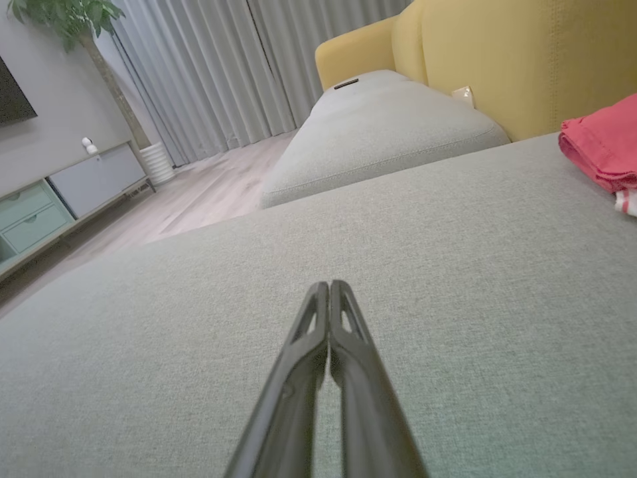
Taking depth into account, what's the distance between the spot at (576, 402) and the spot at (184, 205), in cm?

247.5

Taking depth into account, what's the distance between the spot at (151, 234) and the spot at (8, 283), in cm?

105.0

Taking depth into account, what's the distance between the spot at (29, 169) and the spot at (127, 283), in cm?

276.1

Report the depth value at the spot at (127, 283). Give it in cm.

40.7

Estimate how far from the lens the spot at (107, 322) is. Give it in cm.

33.6

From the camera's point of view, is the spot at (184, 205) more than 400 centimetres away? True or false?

false

